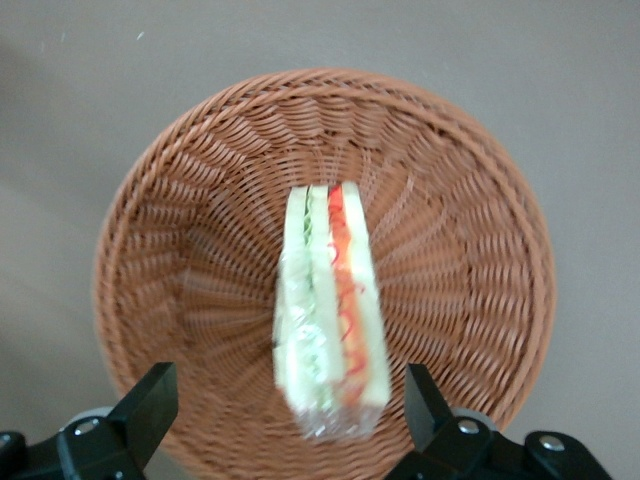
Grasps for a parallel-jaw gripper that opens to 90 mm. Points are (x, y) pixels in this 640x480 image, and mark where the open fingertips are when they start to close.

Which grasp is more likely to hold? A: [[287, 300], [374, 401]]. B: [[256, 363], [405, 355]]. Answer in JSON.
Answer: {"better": "B", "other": "finger_hits_object"}

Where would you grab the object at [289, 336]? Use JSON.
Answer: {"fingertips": [[263, 347], [400, 356]]}

